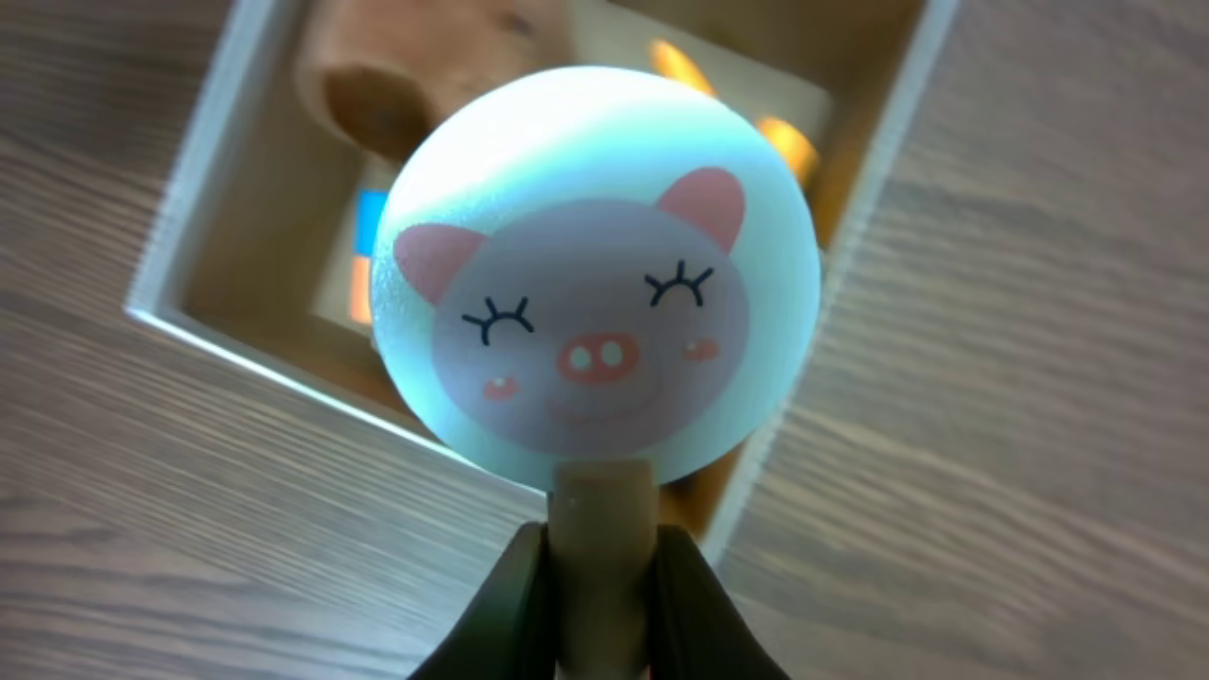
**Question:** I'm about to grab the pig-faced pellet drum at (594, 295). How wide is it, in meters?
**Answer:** 0.058m

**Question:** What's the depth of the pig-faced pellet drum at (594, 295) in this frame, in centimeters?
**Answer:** 7.5cm

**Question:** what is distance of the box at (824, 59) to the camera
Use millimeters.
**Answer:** 251mm

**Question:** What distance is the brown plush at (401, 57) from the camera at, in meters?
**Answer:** 0.169m

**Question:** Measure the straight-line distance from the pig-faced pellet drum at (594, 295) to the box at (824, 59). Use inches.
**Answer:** 8.9in

